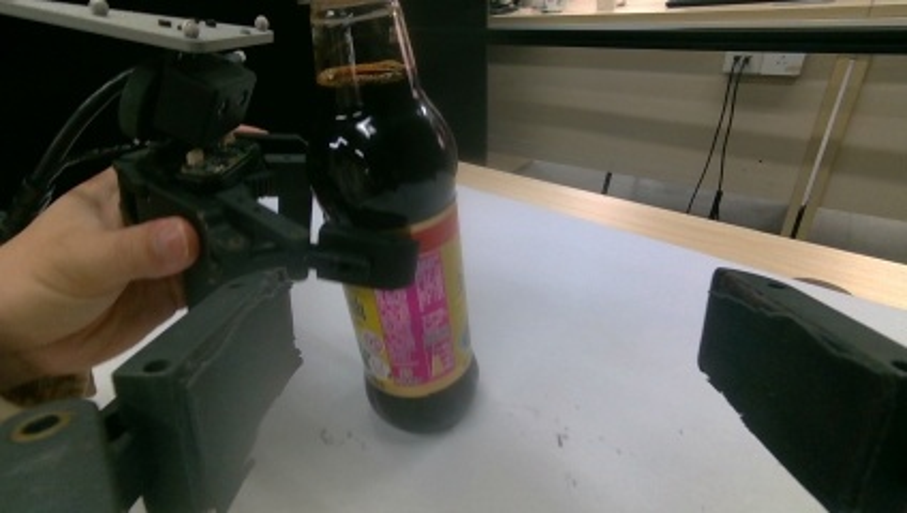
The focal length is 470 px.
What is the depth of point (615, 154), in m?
1.54
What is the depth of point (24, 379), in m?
0.20
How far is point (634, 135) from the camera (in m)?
1.47
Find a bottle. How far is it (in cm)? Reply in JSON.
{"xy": [381, 169], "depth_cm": 17.5}
